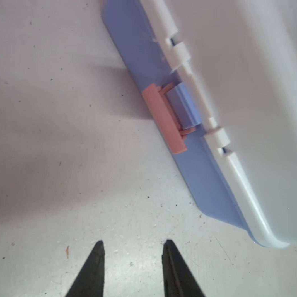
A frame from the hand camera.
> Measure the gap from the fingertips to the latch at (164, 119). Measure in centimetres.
8.0 centimetres
